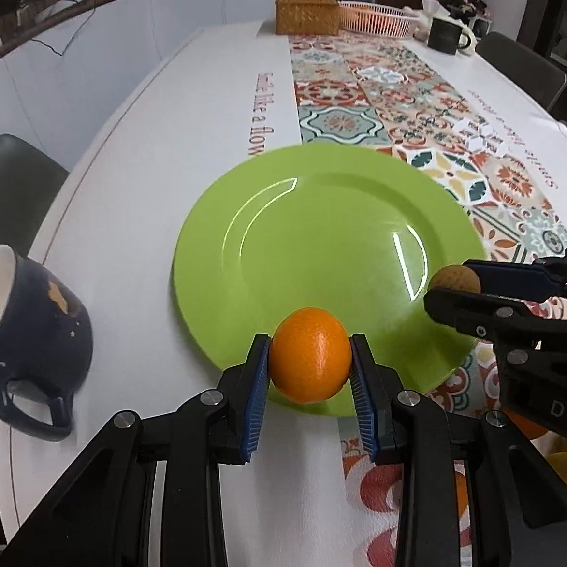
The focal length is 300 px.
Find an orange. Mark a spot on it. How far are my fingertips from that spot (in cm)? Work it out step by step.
Where the fingertips would meet: at (308, 344), depth ~ 13.1 cm
Orange: at (312, 360), depth ~ 10.0 cm
Forward = object depth - fingertip depth = 10.0 - 13.1 = -3.1 cm
Right of the fingertips ~ 0.1 cm
Down from the fingertips ~ -0.2 cm
Straight-line distance = sqrt(forward**2 + right**2 + down**2) = sqrt((-3.1)**2 + 0.1**2 + (-0.2)**2) = 3.1 cm
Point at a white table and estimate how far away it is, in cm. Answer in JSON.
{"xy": [129, 190], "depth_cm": 25.3}
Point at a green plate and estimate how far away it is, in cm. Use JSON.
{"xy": [327, 248], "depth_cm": 21.1}
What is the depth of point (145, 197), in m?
0.247
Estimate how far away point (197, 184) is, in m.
0.255
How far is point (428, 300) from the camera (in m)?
0.134
